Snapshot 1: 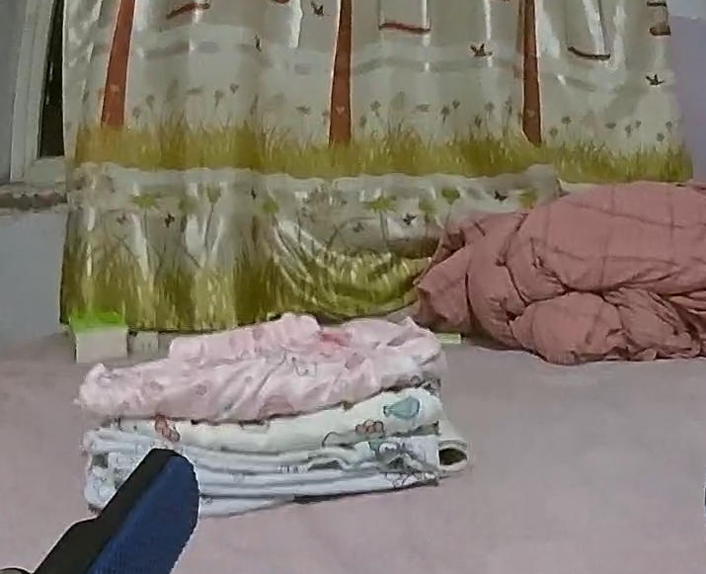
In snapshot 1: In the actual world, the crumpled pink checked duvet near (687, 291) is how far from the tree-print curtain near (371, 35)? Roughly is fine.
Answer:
0.86 metres
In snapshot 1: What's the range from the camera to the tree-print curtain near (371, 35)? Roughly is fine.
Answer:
1.27 metres
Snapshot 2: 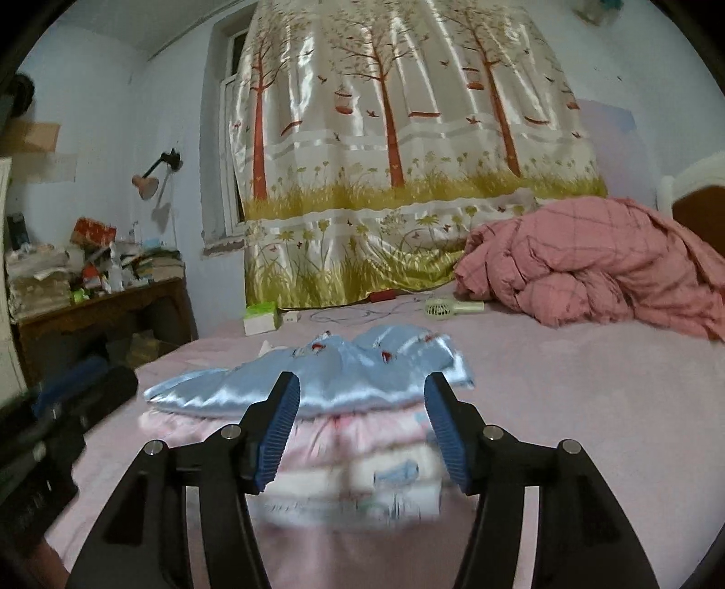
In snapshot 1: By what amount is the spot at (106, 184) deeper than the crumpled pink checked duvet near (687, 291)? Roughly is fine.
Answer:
0.24 metres
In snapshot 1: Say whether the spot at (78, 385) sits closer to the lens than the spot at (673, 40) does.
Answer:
Yep
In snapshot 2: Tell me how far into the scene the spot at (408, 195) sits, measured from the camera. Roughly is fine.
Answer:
0.90 metres
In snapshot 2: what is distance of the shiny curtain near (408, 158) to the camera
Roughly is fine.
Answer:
0.88 metres
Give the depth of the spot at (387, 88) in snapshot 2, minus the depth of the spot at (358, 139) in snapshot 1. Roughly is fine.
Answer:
-0.37 metres
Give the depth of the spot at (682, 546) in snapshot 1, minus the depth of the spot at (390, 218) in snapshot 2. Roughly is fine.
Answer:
-0.60 metres
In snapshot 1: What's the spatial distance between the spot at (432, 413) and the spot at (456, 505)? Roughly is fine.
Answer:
0.08 metres
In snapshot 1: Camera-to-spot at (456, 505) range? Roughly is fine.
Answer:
0.44 metres
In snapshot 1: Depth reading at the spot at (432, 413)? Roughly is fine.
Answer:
0.48 metres
